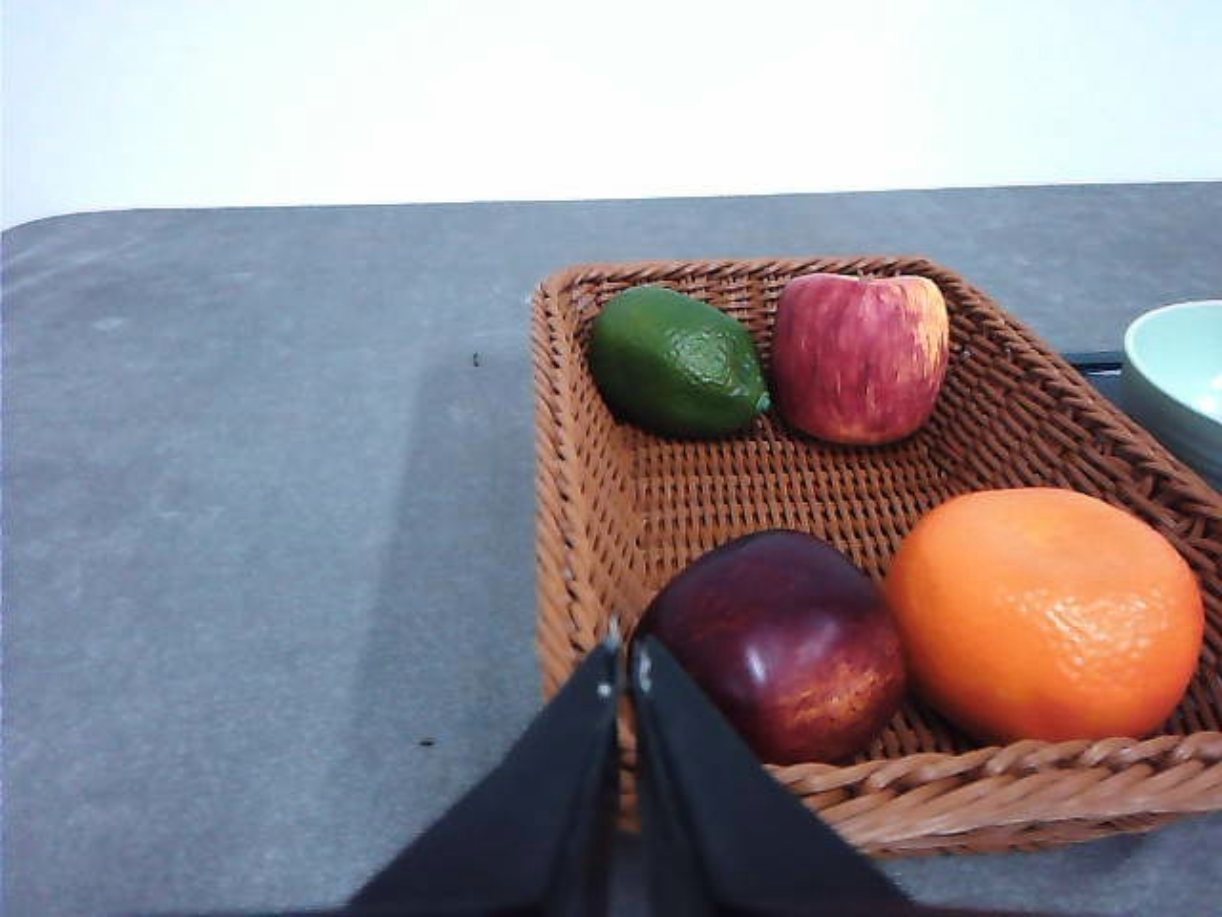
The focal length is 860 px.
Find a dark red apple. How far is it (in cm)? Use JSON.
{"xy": [787, 635], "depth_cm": 19.8}
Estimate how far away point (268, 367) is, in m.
0.453
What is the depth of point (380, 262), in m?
0.581
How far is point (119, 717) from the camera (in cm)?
26.2
